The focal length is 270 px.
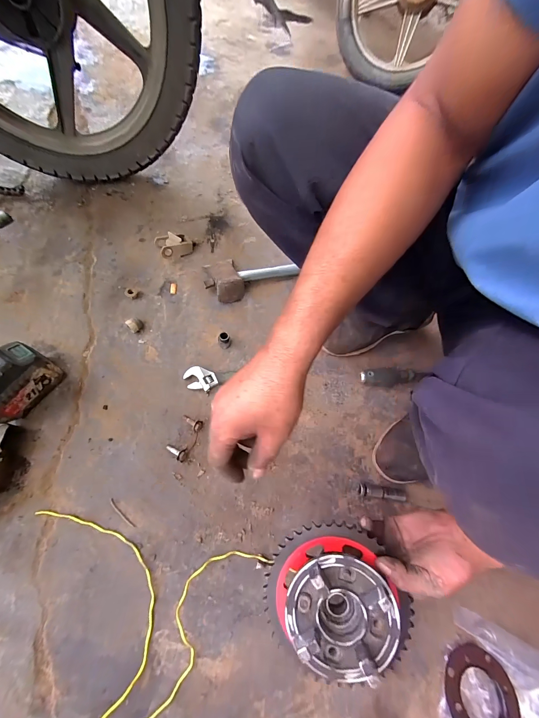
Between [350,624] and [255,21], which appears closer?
[350,624]

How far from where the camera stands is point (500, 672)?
36.9 cm

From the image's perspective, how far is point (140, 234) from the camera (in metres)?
0.69

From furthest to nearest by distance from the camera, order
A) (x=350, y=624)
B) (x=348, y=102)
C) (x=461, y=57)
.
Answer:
(x=348, y=102) > (x=350, y=624) > (x=461, y=57)

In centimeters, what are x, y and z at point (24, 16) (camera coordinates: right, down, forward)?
(-43.1, -59.3, 50.0)

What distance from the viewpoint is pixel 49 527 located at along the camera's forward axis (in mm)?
391

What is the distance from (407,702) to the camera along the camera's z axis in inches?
13.42

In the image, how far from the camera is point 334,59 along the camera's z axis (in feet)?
4.78

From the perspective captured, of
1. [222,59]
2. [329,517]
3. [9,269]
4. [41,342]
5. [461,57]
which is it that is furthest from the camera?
[222,59]

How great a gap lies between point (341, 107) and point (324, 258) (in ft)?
0.65

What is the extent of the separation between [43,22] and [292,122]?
589 millimetres

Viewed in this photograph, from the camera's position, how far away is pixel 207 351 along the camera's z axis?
55.4 centimetres

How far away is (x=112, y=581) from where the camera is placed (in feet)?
1.20

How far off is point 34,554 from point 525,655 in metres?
0.72

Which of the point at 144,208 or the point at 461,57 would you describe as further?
the point at 144,208

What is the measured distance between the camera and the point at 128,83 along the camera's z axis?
99.9 cm

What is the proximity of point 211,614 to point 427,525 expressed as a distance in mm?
325

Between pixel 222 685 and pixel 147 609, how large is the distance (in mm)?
139

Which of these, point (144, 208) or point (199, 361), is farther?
point (144, 208)

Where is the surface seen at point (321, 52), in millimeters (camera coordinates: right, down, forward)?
(254, -1524, 1496)

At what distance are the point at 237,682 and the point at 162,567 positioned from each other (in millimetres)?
175

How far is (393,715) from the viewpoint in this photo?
33.9 cm

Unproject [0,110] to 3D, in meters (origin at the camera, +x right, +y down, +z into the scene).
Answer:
(-0.593, -0.542, 0.614)
